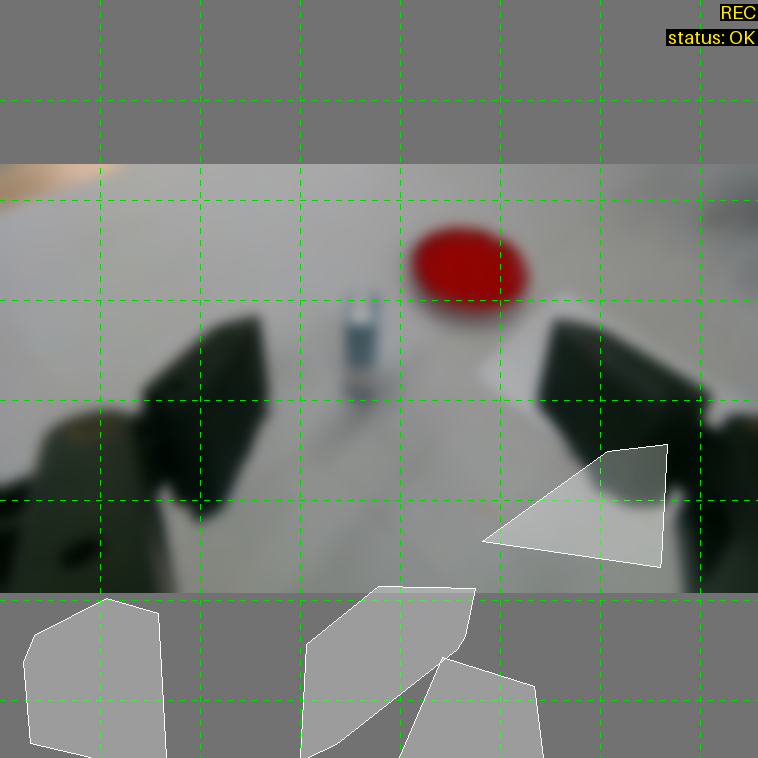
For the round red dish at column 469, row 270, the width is 7.6 cm.
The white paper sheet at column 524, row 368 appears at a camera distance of 22.9 cm.
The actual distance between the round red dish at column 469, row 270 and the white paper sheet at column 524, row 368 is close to 7.5 cm.
